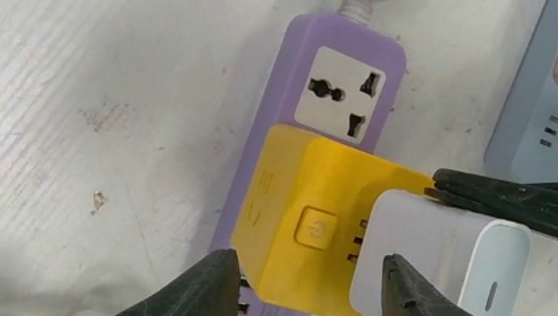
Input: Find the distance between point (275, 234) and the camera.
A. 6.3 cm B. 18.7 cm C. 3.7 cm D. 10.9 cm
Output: B. 18.7 cm
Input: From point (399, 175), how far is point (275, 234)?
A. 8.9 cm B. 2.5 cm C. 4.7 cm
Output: C. 4.7 cm
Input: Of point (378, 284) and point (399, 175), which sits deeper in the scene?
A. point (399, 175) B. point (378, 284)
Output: A. point (399, 175)
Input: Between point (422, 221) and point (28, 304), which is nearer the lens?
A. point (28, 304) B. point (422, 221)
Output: B. point (422, 221)
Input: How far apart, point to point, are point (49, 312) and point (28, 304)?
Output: 1.3 cm
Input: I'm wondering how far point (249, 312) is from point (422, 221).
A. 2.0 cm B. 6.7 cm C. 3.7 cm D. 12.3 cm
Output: D. 12.3 cm
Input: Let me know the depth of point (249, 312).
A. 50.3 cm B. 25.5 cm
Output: B. 25.5 cm
